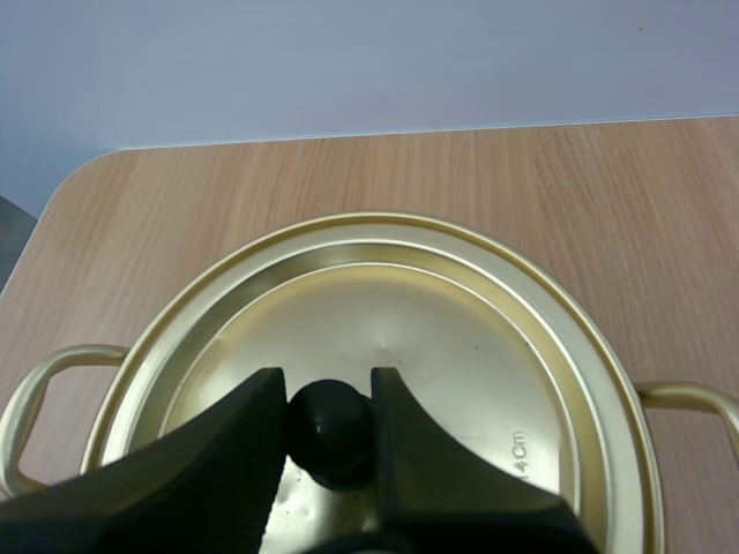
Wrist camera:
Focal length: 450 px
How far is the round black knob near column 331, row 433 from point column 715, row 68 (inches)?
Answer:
About 10.9 inches apart.
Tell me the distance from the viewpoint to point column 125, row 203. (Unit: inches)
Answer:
Looks like 10.5 inches.
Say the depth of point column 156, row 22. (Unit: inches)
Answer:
9.4 inches.
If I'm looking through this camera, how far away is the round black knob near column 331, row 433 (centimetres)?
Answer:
About 10.9 centimetres from the camera.
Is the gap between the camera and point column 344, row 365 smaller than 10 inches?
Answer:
Yep.
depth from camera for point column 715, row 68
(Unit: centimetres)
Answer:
Roughly 24.0 centimetres from the viewpoint.
